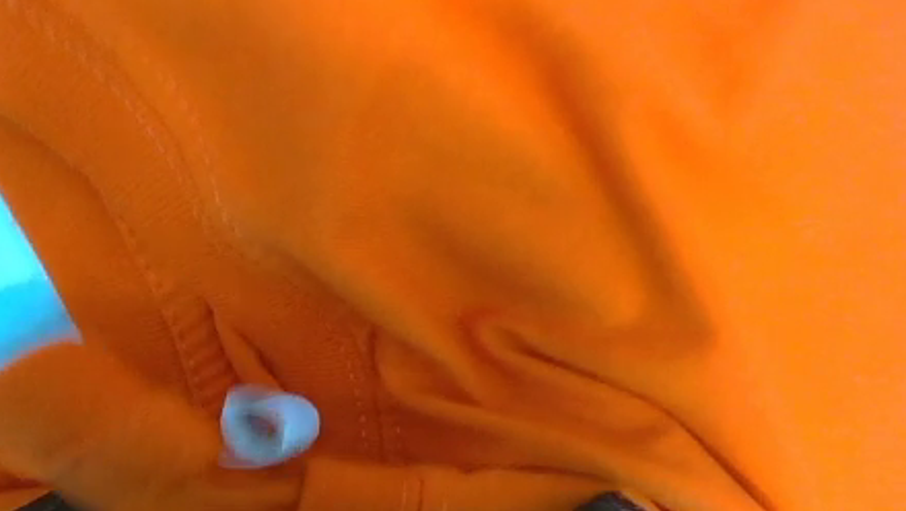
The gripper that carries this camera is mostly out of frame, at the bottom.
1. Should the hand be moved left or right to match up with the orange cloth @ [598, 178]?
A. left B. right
B
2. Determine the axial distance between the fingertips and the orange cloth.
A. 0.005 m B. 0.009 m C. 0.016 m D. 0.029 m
D
